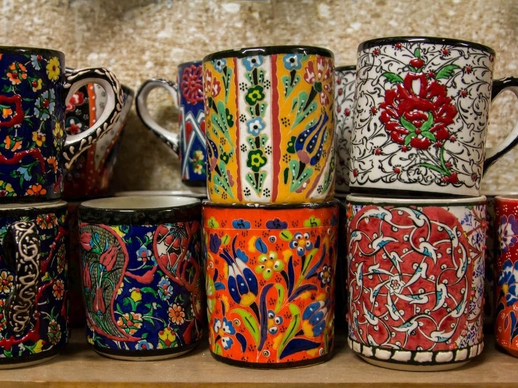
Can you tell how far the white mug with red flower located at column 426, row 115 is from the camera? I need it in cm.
Roughly 54.9 cm from the viewpoint.
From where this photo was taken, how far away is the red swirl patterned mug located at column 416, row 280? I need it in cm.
Maybe 55.1 cm.
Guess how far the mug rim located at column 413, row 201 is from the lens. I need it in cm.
Estimated at 54.8 cm.
